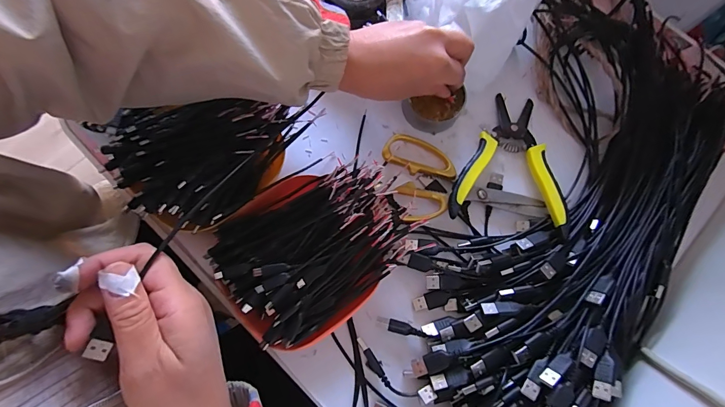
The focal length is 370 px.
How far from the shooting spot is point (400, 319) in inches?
14.08

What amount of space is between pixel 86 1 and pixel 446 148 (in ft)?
1.046

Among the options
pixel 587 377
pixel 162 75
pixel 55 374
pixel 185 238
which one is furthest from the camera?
pixel 185 238

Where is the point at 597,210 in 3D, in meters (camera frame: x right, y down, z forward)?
(0.235, 0.007, 0.374)

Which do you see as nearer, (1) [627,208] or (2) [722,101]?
(1) [627,208]

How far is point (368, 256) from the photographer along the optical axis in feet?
1.074

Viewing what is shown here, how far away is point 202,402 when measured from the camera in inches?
8.84

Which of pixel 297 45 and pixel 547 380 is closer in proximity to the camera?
pixel 297 45

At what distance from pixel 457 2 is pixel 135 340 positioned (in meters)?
0.403

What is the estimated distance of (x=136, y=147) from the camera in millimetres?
337

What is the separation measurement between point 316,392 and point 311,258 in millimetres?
125

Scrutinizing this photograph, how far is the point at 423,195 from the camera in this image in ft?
1.231

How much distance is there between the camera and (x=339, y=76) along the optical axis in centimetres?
30.5

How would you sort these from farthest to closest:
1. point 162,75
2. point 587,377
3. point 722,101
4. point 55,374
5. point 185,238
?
point 722,101, point 185,238, point 587,377, point 162,75, point 55,374

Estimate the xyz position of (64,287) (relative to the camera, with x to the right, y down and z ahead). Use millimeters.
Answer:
(-169, 48, 212)

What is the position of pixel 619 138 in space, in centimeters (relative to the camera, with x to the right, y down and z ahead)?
(26.5, -6.6, 38.5)

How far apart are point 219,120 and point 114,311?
19.4 centimetres

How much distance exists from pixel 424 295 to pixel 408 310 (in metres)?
0.021

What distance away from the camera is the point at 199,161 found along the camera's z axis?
1.092 feet

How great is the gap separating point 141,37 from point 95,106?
0.268ft

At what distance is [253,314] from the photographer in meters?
0.326

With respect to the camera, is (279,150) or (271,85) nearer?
(271,85)

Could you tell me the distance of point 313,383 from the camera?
1.120 feet
